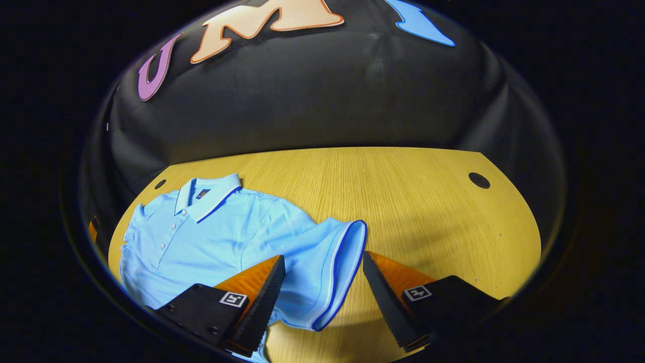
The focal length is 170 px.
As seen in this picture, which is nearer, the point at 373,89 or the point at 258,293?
the point at 258,293

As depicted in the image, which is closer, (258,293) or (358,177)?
(258,293)

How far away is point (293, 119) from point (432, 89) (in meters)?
0.34

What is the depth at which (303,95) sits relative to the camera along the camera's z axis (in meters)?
0.29

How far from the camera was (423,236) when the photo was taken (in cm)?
16.6

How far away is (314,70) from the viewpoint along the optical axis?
0.25 m

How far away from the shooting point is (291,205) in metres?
0.22

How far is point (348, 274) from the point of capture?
13.6 centimetres

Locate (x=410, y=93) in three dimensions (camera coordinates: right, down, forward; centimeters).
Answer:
(19.8, -23.6, 26.5)

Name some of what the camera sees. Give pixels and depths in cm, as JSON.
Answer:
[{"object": "table", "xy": [428, 212], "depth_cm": 19.6}]

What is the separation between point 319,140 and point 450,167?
0.32 m

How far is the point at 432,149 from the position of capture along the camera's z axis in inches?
13.96

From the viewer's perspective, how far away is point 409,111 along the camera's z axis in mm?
299

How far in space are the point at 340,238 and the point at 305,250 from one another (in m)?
0.04

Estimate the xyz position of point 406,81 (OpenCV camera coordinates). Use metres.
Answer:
(0.184, -0.258, 0.246)

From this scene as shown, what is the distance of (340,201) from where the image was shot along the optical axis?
0.23m

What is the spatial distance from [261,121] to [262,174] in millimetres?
145

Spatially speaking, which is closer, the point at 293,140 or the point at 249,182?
the point at 249,182
